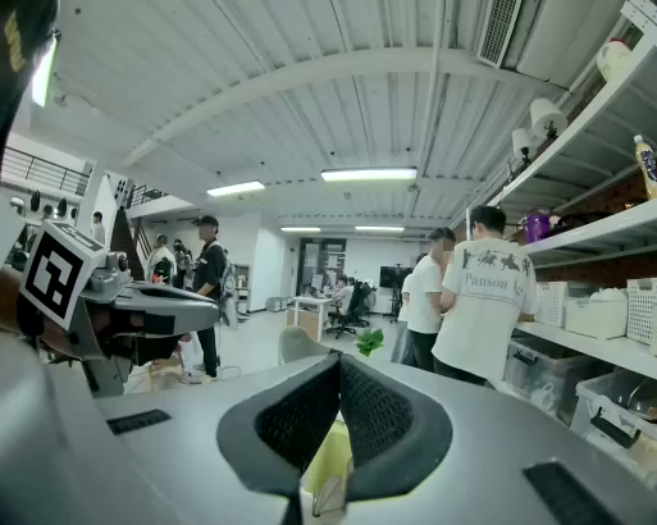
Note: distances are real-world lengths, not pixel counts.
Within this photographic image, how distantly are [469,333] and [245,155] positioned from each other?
3334 millimetres

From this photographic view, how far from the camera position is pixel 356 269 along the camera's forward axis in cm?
528.9

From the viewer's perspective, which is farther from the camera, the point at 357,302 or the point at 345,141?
the point at 357,302

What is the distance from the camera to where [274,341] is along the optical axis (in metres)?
3.19

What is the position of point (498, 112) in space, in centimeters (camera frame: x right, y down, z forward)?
(164.2, -149.4, 117.3)

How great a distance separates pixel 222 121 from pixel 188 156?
46.43 inches

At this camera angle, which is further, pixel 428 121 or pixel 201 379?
pixel 201 379

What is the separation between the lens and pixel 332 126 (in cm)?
196.1

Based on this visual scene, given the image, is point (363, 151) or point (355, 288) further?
point (355, 288)

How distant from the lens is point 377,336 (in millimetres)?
890

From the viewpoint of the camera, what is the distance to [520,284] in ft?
2.18

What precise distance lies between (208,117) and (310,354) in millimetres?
2534

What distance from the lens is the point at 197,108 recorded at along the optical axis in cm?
155.2

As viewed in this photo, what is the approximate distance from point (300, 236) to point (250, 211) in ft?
5.17

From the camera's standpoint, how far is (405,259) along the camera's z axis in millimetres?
5144

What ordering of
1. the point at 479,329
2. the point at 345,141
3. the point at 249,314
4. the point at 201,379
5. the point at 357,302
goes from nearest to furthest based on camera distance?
the point at 479,329 < the point at 201,379 < the point at 345,141 < the point at 357,302 < the point at 249,314

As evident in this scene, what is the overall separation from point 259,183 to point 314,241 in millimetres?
2935

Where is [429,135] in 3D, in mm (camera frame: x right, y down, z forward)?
(1167, -1508, 1838)

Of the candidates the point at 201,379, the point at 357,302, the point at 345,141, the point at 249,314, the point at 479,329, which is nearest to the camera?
the point at 479,329

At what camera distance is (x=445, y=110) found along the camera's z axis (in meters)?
1.43

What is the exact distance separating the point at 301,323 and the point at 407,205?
10.994 feet

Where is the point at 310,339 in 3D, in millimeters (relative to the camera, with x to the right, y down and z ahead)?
(-152, 635, 1519)

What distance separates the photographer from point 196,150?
7.842 ft
